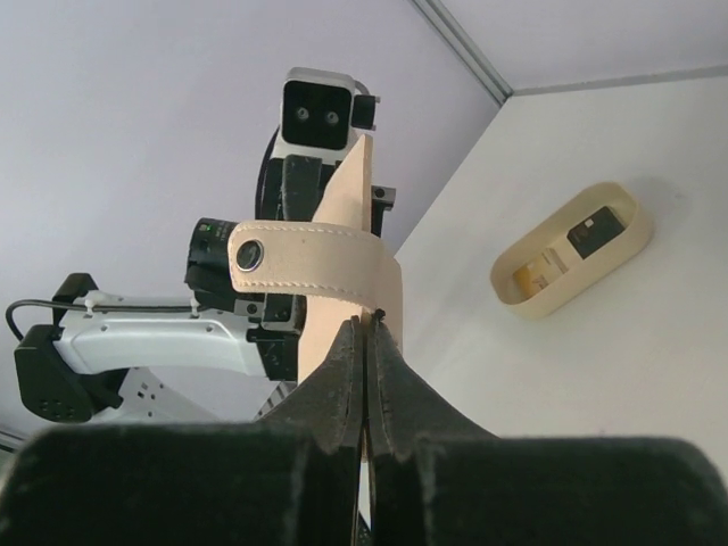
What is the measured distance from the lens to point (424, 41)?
2.977 feet

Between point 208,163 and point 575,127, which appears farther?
point 208,163

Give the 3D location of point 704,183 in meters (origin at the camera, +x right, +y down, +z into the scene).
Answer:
(0.369, -0.097, 0.520)

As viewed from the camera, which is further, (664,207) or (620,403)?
(664,207)

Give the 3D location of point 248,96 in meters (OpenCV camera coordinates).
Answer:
(-0.192, -0.294, 0.817)

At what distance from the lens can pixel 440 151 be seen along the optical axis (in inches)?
38.42

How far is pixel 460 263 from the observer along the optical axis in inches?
30.05

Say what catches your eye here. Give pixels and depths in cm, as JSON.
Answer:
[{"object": "tray", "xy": [581, 284], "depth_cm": 55.2}]

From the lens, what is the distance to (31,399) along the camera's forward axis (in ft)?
1.468

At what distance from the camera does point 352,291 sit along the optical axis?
0.442ft

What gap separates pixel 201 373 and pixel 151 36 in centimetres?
56.9

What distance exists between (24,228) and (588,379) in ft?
2.640

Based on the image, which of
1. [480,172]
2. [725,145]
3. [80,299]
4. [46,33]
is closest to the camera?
[80,299]

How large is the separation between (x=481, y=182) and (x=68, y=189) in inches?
26.11

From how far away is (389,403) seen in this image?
8.4cm

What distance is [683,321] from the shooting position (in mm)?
456

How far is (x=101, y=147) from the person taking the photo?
0.756 m

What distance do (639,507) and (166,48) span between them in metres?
0.871
